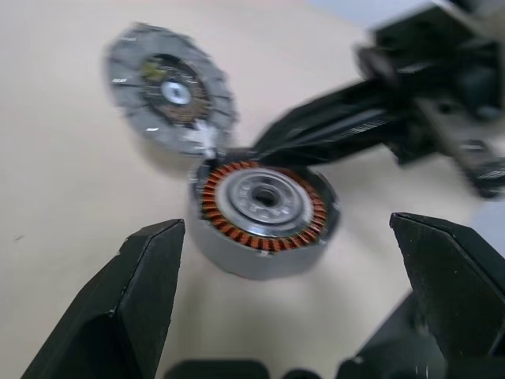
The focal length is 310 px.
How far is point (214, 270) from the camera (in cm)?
16.3
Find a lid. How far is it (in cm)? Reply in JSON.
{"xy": [172, 94], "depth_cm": 19.4}
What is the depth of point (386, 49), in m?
0.128
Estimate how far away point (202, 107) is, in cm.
20.6
